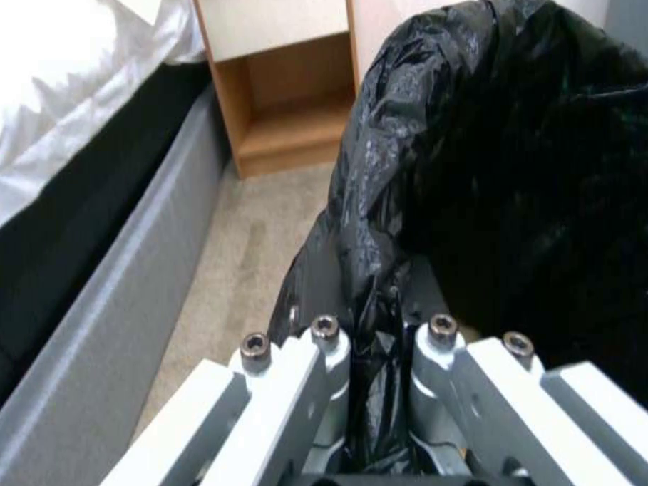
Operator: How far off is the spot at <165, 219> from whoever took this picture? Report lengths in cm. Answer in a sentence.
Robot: The distance between the lens and the spot at <165, 219> is 70.4 cm.
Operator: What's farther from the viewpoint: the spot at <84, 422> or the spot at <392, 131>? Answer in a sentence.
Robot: In this photo, of the spot at <84, 422> and the spot at <392, 131>, the more distant one is the spot at <84, 422>.
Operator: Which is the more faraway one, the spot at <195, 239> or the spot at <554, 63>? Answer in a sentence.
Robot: Ranking the spot at <195, 239> and the spot at <554, 63> by depth, the farther comes out as the spot at <195, 239>.
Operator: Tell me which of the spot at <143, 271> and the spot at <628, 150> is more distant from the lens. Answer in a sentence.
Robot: As for the spot at <143, 271> and the spot at <628, 150>, the farther away is the spot at <143, 271>.
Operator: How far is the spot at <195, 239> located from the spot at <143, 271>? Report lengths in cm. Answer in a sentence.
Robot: The direct distance between the spot at <195, 239> and the spot at <143, 271> works out to 21.2 cm.
